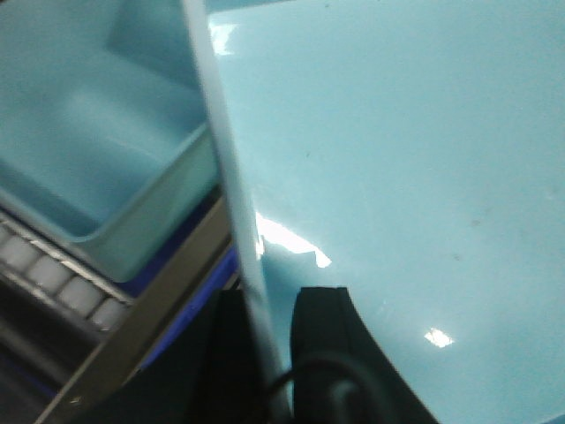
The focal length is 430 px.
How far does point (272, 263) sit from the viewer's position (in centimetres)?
16.5

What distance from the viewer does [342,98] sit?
19.7 cm

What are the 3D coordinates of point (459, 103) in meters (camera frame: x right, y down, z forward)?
(0.086, -0.041, 0.200)

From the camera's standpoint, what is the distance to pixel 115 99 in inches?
18.15

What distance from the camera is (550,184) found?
7.60 inches

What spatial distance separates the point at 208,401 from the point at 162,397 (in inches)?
0.50

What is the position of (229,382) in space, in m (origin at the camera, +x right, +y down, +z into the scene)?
(-0.008, 0.037, 0.084)

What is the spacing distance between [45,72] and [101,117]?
0.068 m

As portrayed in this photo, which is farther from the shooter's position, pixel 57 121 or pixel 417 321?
pixel 57 121

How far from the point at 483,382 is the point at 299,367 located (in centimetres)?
12.4

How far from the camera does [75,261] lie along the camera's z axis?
385 millimetres

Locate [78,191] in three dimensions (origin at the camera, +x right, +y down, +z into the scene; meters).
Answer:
(-0.179, -0.002, 0.407)

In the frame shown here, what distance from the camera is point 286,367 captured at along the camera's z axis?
107mm

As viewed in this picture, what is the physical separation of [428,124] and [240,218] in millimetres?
115

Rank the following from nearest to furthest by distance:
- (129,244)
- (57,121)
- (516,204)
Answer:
(516,204) < (129,244) < (57,121)

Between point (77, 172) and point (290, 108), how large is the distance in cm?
29.4

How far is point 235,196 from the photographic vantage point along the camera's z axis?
4.87 inches

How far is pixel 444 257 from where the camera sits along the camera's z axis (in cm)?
18.1

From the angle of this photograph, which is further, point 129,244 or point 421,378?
point 129,244

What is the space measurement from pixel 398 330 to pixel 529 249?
68 millimetres

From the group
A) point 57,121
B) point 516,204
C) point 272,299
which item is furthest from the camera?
point 57,121

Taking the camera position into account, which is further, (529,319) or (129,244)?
(129,244)

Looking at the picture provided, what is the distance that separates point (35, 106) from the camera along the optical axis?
438 mm
